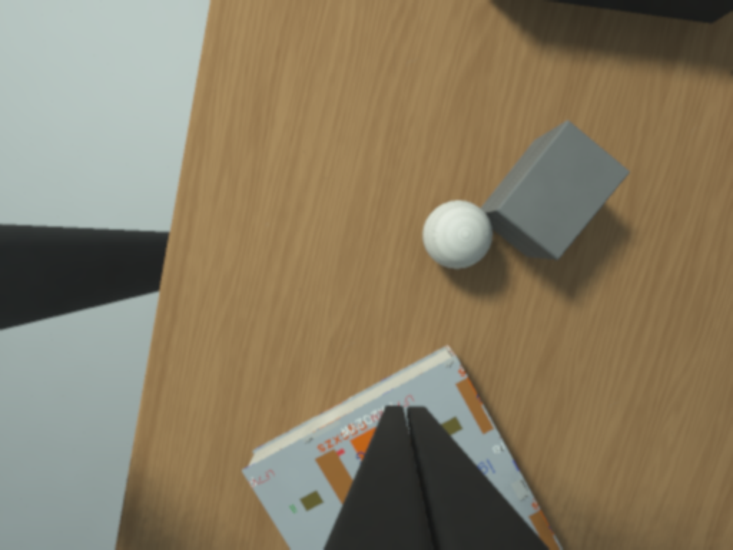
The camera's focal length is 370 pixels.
What depth would a depth sensor at the camera report for the block at (553, 192)? Measure in cm. Answer: 21.0
What depth would a depth sensor at the camera report for the book at (340, 436)? Measure in cm. Answer: 24.4
What depth would a depth sensor at the camera report for the ball at (457, 234)? Measure in cm. Answer: 21.3
What depth would a depth sensor at the camera report for point (105, 377)? Measure in cm. Answer: 123.8
What depth would a depth sensor at the camera report for point (113, 504)? Measure in cm. Answer: 128.1
